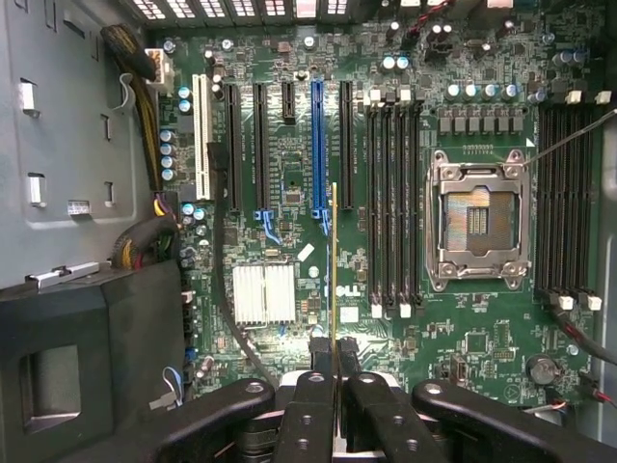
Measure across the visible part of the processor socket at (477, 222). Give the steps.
Actual size ≈ 8.4 cm
Endpoints: (477, 163), (477, 278)
Size in pixels = 278 − 163 = 115 px
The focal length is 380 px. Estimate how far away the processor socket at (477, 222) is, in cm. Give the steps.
Distance = focal length × actual size ÷ size in pixels = 380 × 8.4 ÷ 115 = 27.8 cm
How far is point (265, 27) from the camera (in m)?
0.270
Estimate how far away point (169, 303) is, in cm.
23.8
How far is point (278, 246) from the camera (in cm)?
28.2
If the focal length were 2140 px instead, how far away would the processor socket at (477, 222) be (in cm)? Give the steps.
Distance = focal length × actual size ÷ size in pixels = 2140 × 8.4 ÷ 115 = 156.3 cm
